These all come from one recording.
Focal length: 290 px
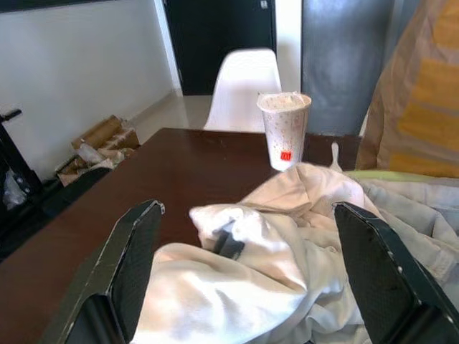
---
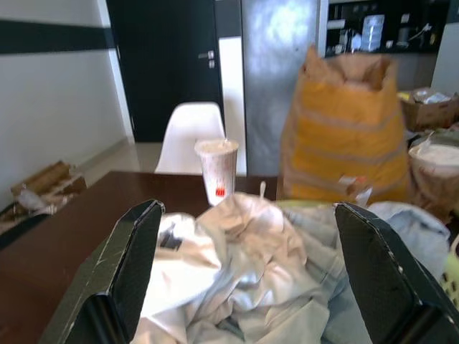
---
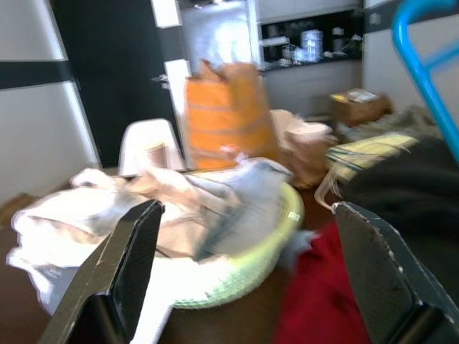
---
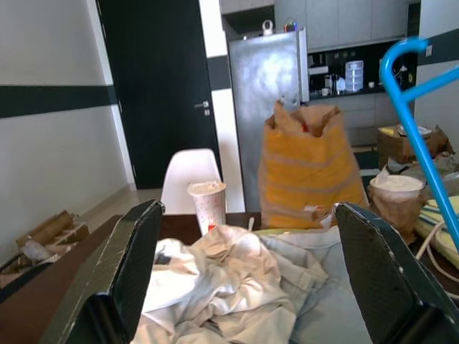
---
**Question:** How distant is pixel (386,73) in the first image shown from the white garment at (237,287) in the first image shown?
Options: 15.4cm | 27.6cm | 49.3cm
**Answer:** 27.6cm

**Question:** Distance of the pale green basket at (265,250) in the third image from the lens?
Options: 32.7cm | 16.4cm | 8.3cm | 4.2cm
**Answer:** 32.7cm

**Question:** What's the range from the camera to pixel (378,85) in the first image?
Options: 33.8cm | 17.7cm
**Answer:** 33.8cm

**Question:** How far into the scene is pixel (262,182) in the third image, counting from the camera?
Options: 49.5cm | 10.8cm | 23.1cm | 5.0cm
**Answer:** 49.5cm

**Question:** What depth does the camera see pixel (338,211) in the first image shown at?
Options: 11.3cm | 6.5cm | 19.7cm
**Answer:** 11.3cm

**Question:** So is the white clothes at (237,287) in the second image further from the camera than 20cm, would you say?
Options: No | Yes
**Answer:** Yes

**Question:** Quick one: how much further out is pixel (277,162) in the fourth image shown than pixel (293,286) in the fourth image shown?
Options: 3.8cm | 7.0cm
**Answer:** 7.0cm

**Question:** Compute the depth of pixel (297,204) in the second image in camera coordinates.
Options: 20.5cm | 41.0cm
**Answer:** 41.0cm

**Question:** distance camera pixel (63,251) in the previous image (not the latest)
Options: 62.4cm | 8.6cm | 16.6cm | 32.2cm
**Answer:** 32.2cm

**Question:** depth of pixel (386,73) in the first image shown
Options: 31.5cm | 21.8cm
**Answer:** 31.5cm

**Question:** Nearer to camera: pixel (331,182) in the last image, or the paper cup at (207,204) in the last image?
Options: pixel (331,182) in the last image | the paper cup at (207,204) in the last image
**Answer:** pixel (331,182) in the last image

